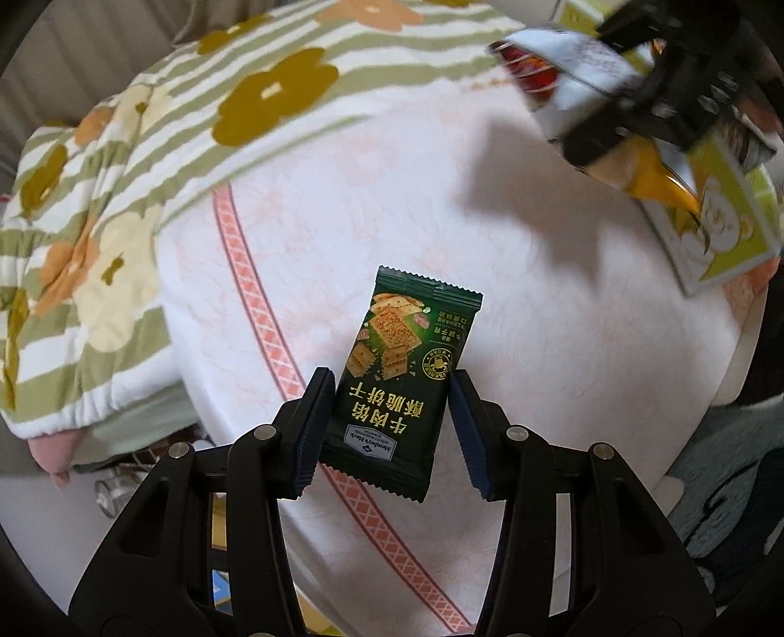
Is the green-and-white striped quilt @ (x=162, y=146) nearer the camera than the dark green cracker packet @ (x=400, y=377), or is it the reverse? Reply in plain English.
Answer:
Of the two, the green-and-white striped quilt @ (x=162, y=146) and the dark green cracker packet @ (x=400, y=377), the one nearest the camera is the dark green cracker packet.
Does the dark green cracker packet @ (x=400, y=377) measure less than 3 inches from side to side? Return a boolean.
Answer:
true
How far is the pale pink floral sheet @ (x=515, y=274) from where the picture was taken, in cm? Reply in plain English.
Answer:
From the lens, the pale pink floral sheet @ (x=515, y=274) is about 19.3 centimetres away.
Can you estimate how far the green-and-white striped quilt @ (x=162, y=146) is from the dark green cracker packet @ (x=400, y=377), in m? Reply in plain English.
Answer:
Taking depth into account, the dark green cracker packet @ (x=400, y=377) and the green-and-white striped quilt @ (x=162, y=146) are 0.702 metres apart.
